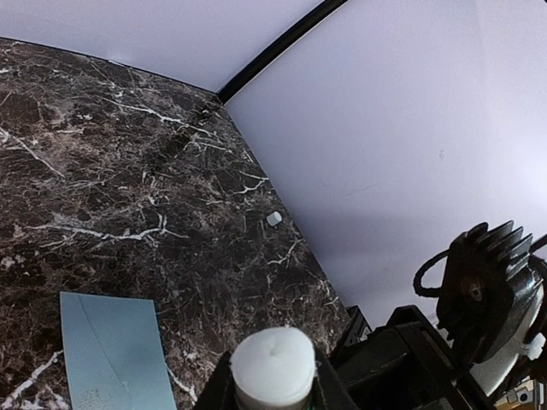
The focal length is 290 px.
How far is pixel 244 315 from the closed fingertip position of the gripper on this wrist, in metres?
0.338

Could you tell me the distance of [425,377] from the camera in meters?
0.111

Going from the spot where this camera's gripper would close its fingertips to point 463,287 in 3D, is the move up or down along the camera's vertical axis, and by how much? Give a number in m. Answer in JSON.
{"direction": "up", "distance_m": 0.022}

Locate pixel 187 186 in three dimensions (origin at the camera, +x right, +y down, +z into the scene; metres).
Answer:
(-0.131, -0.033, 0.476)

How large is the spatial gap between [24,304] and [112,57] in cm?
52.1

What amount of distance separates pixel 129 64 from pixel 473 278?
27.07 inches

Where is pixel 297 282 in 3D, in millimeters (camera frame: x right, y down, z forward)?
(61, 153, 575)

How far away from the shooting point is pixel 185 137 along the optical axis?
1.795ft

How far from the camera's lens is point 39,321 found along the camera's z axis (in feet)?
0.640

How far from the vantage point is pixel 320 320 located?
558mm

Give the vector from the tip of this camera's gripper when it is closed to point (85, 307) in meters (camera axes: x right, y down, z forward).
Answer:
(-0.180, 0.046, 0.146)

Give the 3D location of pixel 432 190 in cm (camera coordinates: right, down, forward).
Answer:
(39.5, -3.9, 62.4)

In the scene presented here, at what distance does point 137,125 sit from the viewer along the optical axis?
1.489 feet

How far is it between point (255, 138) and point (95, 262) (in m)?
0.637

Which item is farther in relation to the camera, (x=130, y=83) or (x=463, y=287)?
(x=130, y=83)

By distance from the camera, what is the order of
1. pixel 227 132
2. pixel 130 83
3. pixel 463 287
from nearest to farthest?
pixel 463 287 → pixel 130 83 → pixel 227 132

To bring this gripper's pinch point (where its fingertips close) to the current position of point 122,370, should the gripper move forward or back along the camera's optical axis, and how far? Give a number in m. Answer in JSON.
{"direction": "forward", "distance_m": 0.138}

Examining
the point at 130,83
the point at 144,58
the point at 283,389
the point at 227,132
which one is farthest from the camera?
the point at 227,132

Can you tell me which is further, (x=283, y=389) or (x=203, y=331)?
(x=203, y=331)

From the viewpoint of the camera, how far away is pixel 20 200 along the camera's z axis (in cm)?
23.4

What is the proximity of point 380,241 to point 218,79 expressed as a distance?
2.074 feet

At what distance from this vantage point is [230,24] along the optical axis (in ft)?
1.998

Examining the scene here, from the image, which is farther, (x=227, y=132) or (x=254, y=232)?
(x=227, y=132)

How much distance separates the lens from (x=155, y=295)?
0.317m

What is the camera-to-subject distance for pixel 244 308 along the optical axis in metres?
0.419

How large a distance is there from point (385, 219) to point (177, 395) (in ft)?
1.972

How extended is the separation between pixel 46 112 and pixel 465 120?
0.816 m
